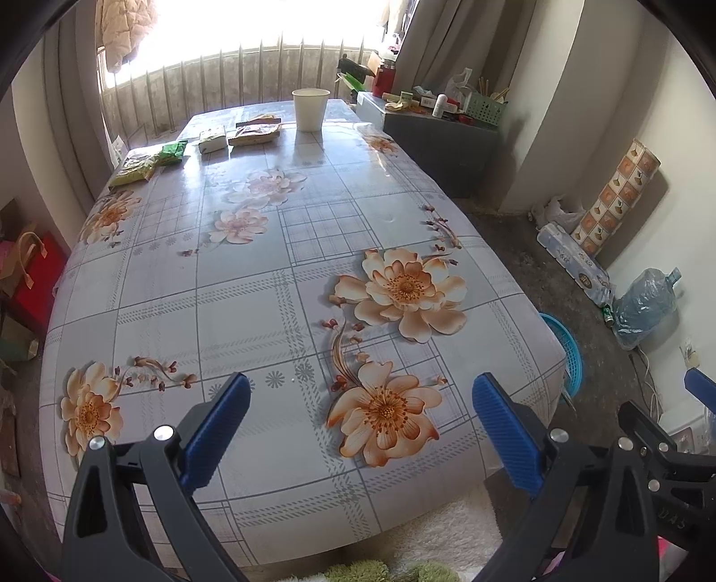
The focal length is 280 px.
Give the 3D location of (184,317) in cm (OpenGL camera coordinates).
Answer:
(-16.1, -1.5, -21.7)

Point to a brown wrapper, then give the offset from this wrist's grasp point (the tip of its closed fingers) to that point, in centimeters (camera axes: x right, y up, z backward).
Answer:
(255,133), offset (-18.8, 34.1, -27.9)

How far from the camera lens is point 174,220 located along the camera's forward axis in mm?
288

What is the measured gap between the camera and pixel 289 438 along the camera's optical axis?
0.579ft

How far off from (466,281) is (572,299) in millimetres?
1120

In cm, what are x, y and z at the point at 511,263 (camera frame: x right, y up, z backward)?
(64.7, 15.9, -103.6)

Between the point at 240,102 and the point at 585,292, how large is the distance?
100.85 inches

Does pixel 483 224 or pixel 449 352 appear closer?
pixel 449 352

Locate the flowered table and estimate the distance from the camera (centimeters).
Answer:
(251, 287), 24.6 centimeters

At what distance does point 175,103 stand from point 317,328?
7.621 ft

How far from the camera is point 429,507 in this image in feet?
0.54

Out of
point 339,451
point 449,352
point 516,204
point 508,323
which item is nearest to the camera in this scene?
point 339,451

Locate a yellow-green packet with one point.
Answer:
(134, 169)

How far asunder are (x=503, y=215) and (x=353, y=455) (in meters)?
1.42

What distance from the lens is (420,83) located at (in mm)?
968

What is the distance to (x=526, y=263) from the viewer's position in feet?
3.47

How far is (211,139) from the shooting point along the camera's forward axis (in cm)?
38.0

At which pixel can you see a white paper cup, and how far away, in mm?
(310,109), 425 mm

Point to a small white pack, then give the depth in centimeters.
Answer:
[212,140], 38.1 centimeters

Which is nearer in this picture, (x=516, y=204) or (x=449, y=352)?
(x=449, y=352)

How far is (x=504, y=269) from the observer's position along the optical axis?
310 millimetres

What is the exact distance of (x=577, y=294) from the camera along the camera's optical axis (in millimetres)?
1012

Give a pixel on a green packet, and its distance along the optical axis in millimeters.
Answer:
[174, 152], 360 millimeters
